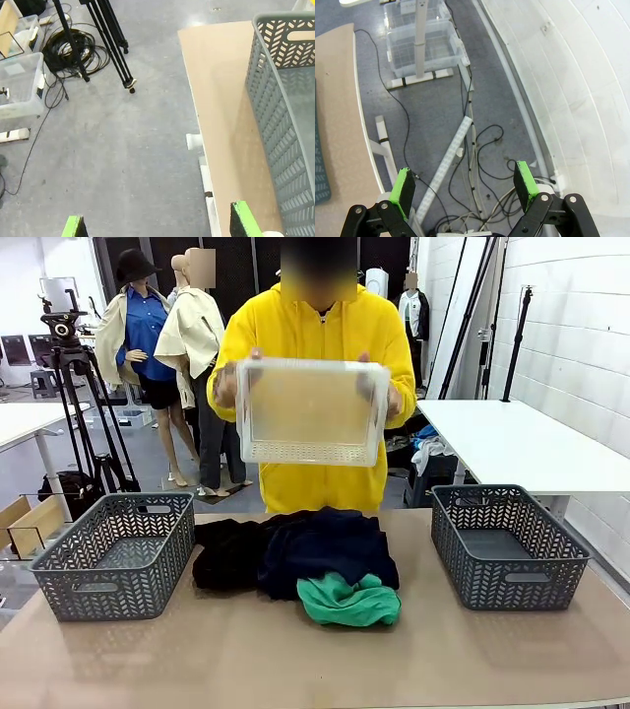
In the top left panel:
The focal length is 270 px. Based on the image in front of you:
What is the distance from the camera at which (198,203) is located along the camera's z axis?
117.9cm

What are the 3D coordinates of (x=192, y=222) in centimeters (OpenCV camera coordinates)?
(16.0, 47.0, 114.2)

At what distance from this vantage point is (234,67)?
433mm

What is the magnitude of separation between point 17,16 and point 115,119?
43.00 inches

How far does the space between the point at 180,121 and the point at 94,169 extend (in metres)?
0.502

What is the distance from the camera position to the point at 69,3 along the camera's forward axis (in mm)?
1965

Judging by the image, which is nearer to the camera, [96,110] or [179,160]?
[179,160]

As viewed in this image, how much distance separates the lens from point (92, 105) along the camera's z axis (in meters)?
1.486

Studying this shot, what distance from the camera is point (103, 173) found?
129.7 centimetres

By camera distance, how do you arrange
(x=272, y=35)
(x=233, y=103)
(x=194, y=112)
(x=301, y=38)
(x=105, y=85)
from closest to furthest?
(x=272, y=35) → (x=233, y=103) → (x=301, y=38) → (x=194, y=112) → (x=105, y=85)

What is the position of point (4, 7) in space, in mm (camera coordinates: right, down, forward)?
(-1018, -759, 1479)

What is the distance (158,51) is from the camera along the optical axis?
160.1cm

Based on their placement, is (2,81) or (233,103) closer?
(233,103)

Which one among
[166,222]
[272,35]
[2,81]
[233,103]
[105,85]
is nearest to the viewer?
[272,35]

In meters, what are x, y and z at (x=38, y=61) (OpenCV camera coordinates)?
(-0.720, -0.352, 1.495)

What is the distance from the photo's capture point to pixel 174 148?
1.312 m

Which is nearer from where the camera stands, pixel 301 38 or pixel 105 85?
pixel 301 38

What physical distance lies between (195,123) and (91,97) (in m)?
0.615

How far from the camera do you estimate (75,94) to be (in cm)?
153.9

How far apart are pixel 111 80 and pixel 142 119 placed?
33.0cm

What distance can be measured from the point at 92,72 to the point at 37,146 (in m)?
0.551

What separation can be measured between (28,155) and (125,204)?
2.111 ft

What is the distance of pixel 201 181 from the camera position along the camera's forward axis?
4.006 feet
